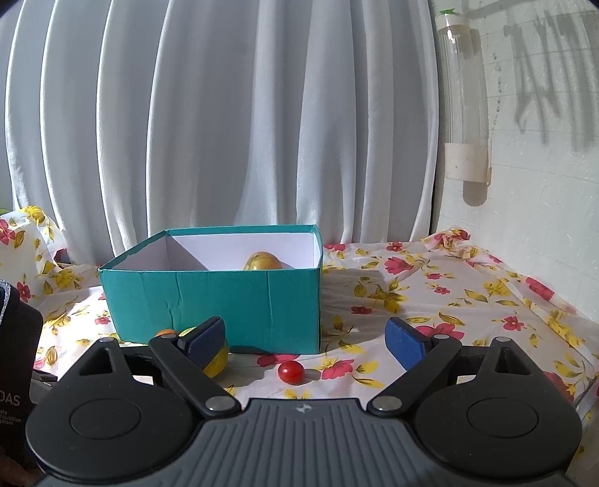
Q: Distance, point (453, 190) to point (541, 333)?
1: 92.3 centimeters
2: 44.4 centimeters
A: 2
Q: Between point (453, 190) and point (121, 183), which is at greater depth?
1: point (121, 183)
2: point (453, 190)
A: 2
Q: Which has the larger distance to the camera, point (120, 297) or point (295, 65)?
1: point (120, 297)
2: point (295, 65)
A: 2
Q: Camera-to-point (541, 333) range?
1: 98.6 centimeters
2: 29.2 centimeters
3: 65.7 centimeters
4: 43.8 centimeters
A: 2
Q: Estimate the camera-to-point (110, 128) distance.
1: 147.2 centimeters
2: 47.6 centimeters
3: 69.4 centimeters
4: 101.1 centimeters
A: 2
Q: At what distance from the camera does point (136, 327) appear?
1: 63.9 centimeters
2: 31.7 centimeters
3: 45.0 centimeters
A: 2
